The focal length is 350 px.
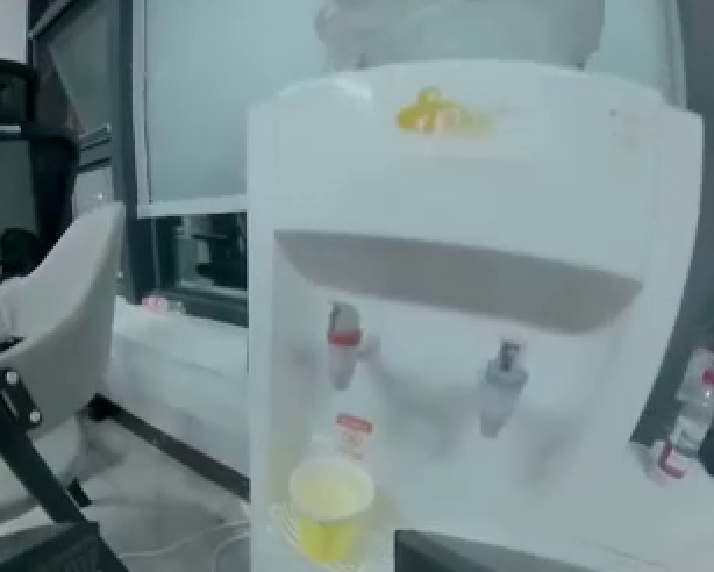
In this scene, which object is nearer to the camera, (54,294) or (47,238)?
(54,294)

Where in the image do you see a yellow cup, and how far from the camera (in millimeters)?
[331, 508], 267 millimeters

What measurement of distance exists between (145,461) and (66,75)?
79.67 inches

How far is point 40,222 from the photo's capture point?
666 millimetres

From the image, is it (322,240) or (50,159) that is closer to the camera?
(322,240)

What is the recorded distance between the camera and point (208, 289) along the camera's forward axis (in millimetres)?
1291

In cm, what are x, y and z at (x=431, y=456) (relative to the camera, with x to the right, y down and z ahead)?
(7.0, 14.2, 28.7)

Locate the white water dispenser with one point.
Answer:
[470,242]

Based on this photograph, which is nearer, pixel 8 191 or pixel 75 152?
pixel 8 191

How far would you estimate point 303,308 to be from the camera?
11.93 inches

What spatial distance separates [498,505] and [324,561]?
0.171m

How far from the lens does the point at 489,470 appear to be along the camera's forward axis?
10.52 inches

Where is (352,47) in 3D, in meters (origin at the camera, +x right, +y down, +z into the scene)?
(0.007, -0.206, 0.293)

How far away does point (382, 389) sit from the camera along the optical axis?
0.975 ft

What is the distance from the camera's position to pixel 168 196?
3.964ft

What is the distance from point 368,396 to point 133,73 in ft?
4.830

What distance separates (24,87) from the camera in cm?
54.5

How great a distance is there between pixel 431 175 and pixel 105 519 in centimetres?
101.9

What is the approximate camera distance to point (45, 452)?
1.100ft
